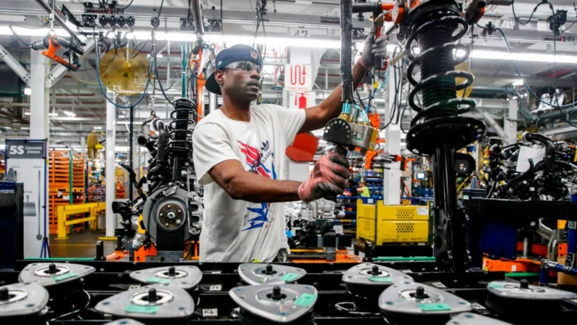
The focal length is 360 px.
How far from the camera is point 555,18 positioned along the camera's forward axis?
553cm

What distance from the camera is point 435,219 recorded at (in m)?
1.21

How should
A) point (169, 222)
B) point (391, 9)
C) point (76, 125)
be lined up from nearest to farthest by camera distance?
point (391, 9), point (169, 222), point (76, 125)

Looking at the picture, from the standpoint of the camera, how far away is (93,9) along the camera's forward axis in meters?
4.84

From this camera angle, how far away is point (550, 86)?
10.9m

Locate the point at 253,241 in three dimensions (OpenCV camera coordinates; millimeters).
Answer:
(-167, 375, 1709)

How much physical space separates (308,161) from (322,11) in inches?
172

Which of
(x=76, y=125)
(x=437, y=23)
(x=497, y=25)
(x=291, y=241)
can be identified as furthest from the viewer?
(x=76, y=125)

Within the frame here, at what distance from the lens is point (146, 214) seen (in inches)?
135

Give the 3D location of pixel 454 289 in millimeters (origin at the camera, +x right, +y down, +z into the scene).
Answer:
(523, 397, 1124)

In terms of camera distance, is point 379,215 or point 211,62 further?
point 379,215

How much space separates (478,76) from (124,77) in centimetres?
1058

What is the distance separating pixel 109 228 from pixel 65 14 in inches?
250

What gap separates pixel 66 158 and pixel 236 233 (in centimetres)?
1110

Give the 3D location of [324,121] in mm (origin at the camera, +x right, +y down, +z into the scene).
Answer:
(205, -238, 2057)

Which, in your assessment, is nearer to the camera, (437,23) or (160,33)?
(437,23)

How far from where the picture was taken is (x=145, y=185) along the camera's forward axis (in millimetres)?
10352

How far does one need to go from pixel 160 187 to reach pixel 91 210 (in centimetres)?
959

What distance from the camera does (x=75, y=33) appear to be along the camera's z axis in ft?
16.5

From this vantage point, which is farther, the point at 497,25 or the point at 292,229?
the point at 497,25

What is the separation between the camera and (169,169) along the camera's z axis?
12.4ft

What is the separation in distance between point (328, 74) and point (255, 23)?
603 centimetres

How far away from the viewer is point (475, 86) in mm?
10992
